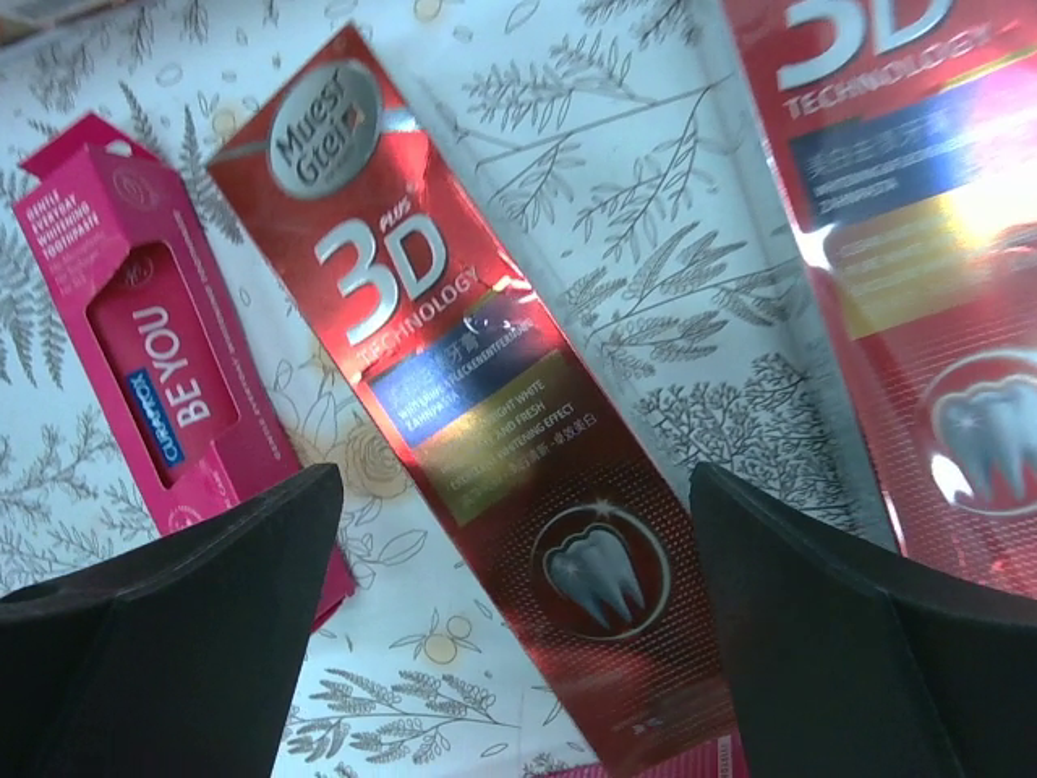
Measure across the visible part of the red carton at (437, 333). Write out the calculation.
Real span ≈ 19.2 cm
Edges: (276, 96), (712, 736)
Apparent span = √((712 − 276)² + (736 − 96)²) = 774 px
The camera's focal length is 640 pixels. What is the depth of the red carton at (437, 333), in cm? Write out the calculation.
Depth = focal length × real span / apparent span = 640 × 19.2 / 774 = 15.9 cm
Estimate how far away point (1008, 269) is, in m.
0.124
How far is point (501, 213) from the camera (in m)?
0.190
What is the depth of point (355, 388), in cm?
16.5
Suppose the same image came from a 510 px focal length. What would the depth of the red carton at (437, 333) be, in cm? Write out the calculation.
Depth = focal length × real span / apparent span = 510 × 19.2 / 774 = 12.7 cm
